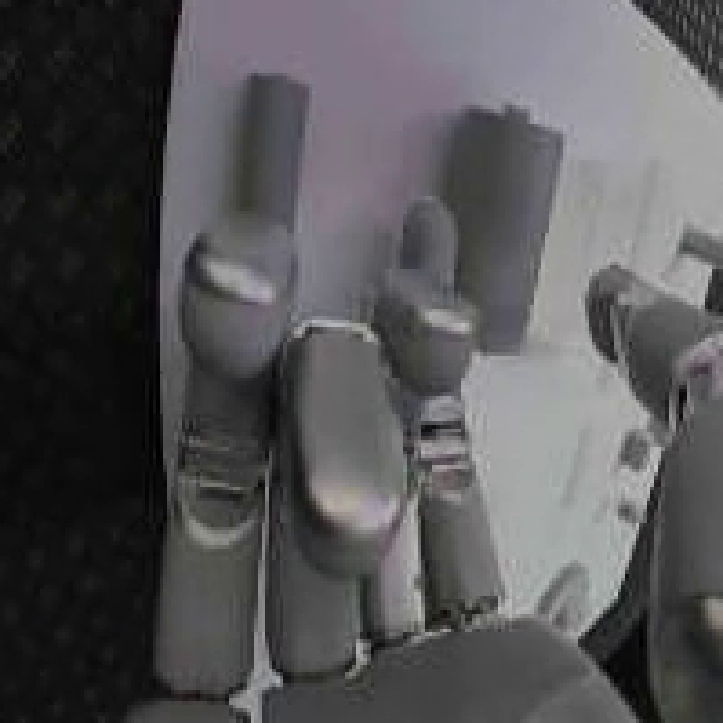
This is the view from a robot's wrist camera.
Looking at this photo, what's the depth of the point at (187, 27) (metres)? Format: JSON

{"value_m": 0.101}

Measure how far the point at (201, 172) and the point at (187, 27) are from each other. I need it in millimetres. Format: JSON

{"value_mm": 27}

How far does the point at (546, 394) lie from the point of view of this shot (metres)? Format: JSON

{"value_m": 0.224}

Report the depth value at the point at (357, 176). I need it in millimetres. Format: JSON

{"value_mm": 136}

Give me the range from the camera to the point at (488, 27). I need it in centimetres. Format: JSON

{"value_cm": 14.1}

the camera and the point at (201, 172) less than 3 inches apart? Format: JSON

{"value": false}

